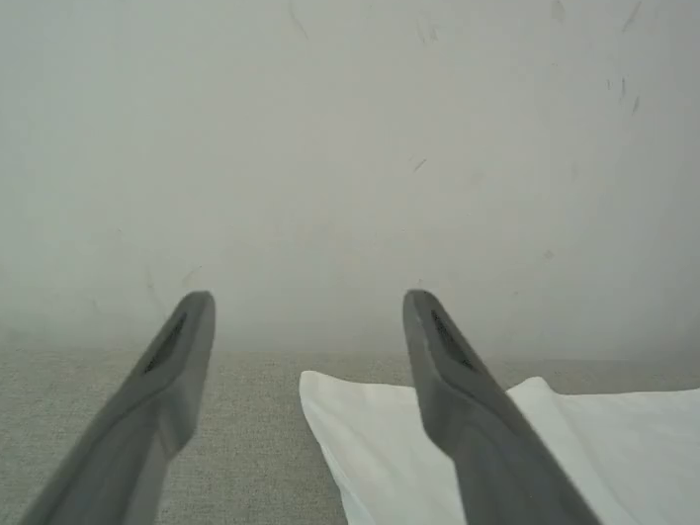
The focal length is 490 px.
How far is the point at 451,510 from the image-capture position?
27.0cm

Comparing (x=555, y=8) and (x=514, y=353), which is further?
(x=514, y=353)

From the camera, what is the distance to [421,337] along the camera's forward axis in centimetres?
9.2

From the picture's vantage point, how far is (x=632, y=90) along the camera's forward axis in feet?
1.340

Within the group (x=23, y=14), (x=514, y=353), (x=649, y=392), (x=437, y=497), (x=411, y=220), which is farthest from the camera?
(x=514, y=353)

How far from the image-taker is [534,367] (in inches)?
16.58

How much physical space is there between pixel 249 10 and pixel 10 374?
1.026 ft

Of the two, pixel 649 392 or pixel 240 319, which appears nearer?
pixel 649 392

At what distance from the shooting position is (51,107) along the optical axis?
1.193 ft

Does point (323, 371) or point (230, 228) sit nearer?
point (323, 371)

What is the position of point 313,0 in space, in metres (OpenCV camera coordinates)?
(-0.026, -0.191, 0.343)

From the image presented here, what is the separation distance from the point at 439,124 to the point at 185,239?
0.249 metres

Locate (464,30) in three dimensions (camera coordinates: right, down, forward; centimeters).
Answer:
(8.7, -17.8, 36.7)

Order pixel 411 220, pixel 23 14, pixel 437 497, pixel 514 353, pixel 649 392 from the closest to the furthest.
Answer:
pixel 437 497, pixel 23 14, pixel 649 392, pixel 411 220, pixel 514 353

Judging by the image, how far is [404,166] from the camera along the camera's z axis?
424 mm

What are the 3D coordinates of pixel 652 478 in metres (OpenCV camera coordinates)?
(0.182, 0.130, 0.304)

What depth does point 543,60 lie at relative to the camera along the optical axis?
0.386 meters

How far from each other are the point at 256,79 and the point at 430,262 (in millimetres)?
237

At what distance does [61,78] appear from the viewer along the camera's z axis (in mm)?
353

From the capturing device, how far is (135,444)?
6.7 centimetres

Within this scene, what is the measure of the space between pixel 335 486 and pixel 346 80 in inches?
11.32

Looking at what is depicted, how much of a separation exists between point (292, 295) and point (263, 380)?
5.55 inches

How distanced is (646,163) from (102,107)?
47.4 centimetres
